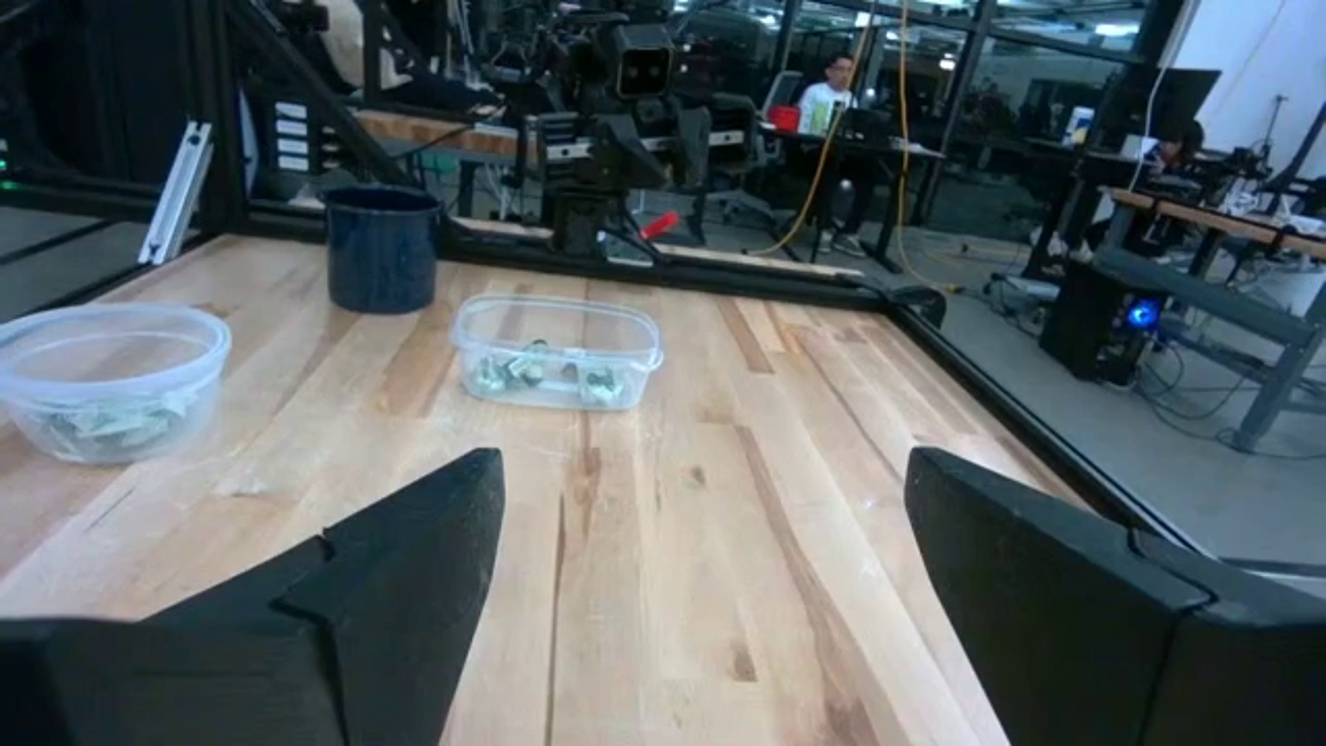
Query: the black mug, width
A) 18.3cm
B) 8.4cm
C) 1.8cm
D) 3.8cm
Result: B
